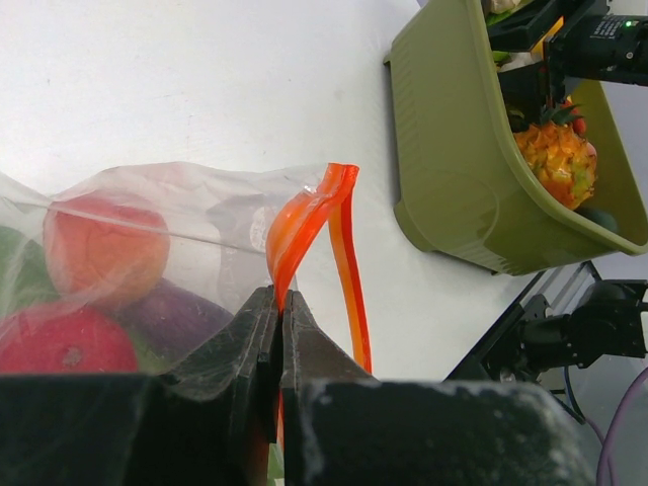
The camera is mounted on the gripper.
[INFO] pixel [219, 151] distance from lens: 413 mm.
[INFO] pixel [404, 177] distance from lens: 519 mm.
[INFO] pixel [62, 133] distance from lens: 330 mm.
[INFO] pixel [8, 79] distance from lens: 319 mm.
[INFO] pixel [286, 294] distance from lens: 133 mm.
